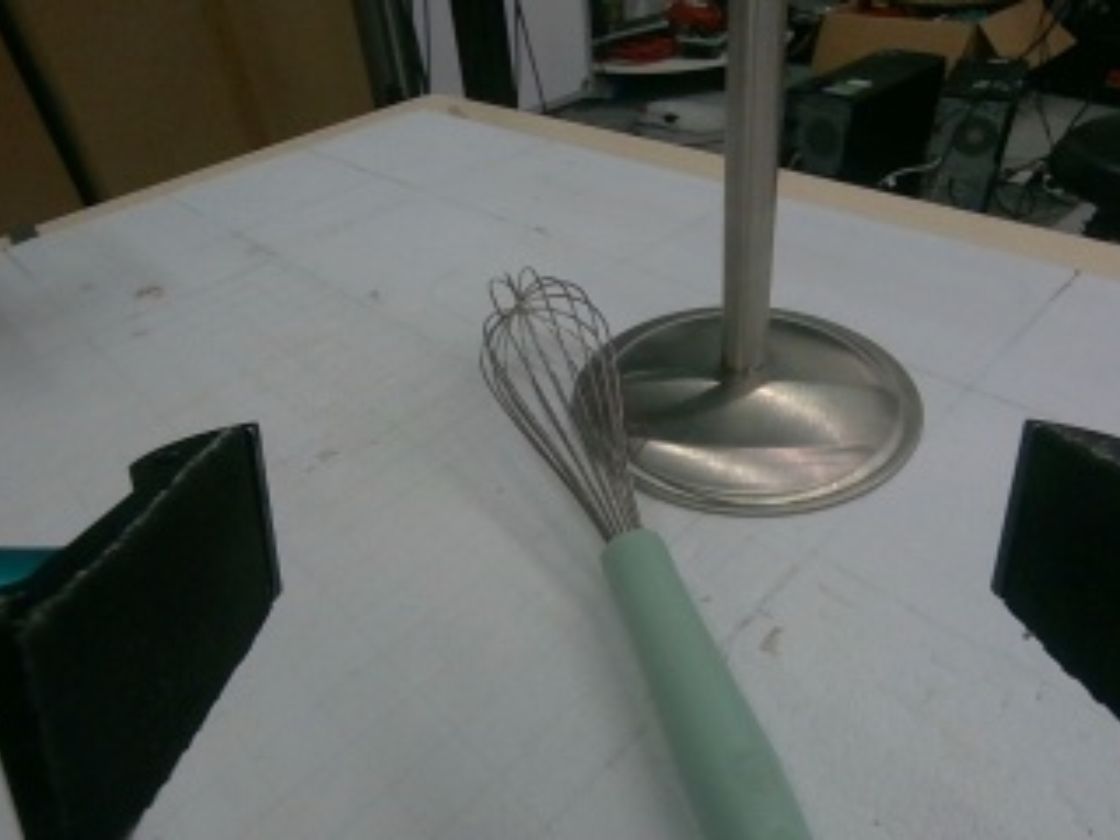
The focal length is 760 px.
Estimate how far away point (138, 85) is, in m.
1.599
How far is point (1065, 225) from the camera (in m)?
1.637
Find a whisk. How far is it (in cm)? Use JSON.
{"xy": [551, 372], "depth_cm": 36.4}
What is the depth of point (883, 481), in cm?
28.4
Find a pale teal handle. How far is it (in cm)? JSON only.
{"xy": [736, 782], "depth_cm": 18.2}
